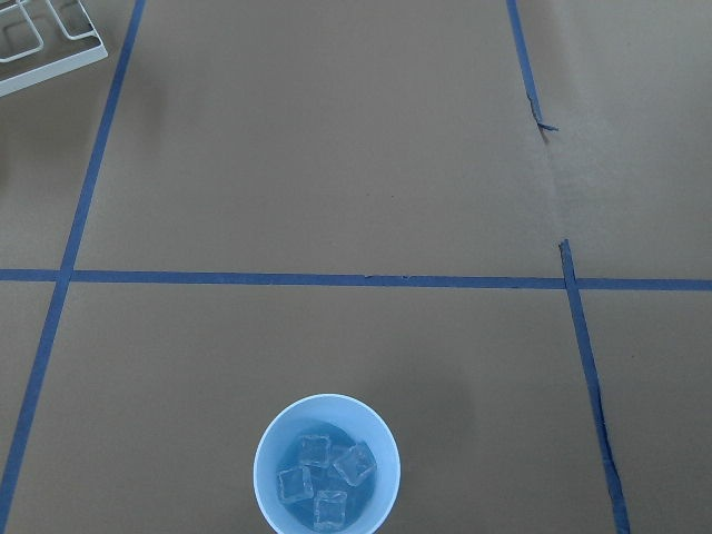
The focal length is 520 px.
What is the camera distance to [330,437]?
0.329 metres

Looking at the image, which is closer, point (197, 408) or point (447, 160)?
point (197, 408)

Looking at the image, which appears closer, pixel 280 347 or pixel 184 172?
pixel 280 347

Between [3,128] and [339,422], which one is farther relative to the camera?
[3,128]

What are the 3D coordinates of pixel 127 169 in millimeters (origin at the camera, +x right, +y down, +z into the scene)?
(-199, -87, 448)

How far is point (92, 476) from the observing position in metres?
0.340

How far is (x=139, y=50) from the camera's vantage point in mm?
511

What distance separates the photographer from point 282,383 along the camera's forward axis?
1.225 feet

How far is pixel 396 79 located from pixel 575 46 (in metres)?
0.200

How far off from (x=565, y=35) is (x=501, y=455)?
0.443 meters

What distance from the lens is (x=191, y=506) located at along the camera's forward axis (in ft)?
1.101

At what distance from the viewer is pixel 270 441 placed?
287mm

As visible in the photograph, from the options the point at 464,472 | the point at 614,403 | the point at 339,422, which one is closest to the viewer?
the point at 339,422

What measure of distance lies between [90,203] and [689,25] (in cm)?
64.4

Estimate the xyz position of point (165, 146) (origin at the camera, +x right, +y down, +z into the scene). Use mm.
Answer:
(-171, -110, 462)

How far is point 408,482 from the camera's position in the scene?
34.7 centimetres

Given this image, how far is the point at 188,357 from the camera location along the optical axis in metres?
0.378

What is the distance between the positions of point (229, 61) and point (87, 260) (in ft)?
0.787

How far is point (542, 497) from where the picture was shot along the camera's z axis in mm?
347

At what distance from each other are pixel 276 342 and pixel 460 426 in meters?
0.146

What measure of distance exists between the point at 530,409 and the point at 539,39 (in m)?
0.392

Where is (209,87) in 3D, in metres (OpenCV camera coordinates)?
(-0.140, -0.175, 0.495)

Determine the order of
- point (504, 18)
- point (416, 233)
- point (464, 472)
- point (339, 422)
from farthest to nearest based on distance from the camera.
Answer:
point (504, 18), point (416, 233), point (464, 472), point (339, 422)
